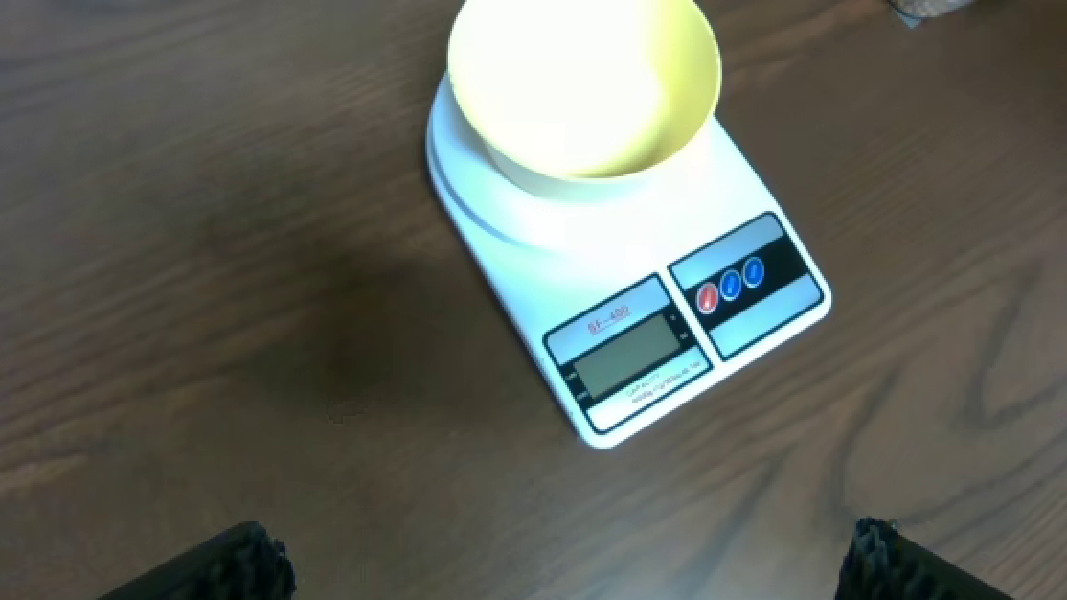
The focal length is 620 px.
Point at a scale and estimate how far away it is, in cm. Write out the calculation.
Location: (656, 280)
Edge pixels: (492, 285), (729, 140)
Size in the image = √((729 − 492)² + (285 − 140)²) = 278 px
Real size ≈ 14.9 cm
Distance from the camera = focal length × real size ÷ size in the image = 620 × 14.9 ÷ 278 = 33.2 cm
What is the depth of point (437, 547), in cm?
28.6
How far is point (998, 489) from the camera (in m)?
0.315
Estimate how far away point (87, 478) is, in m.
0.282
